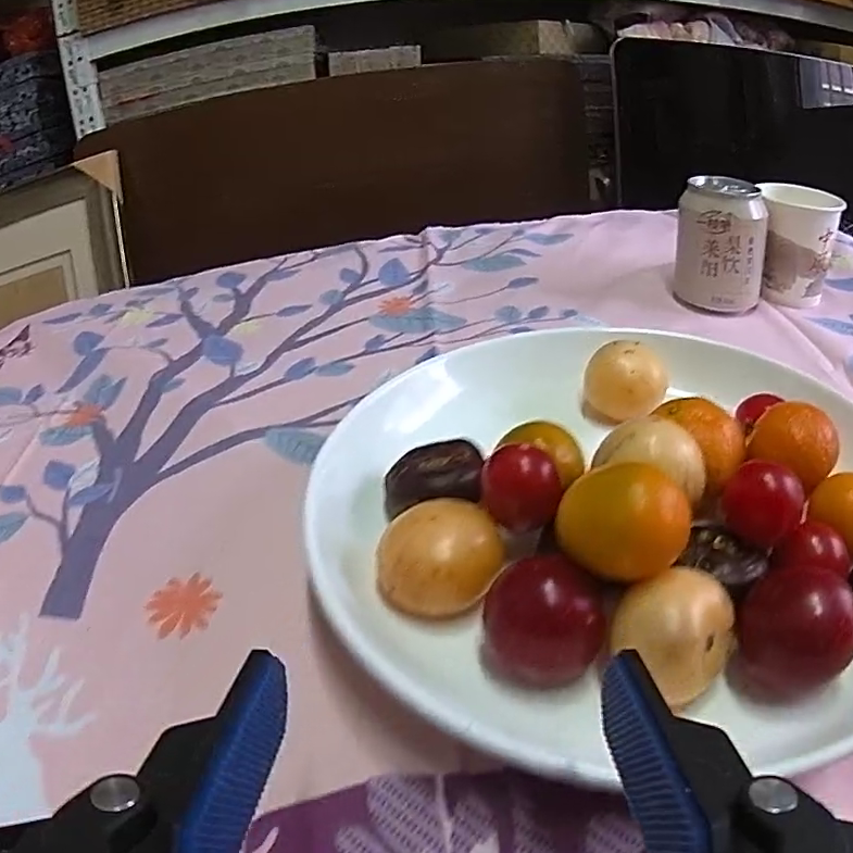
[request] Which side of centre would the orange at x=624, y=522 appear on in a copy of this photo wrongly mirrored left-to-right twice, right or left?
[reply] right
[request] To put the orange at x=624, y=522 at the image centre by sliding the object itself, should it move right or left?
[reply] left
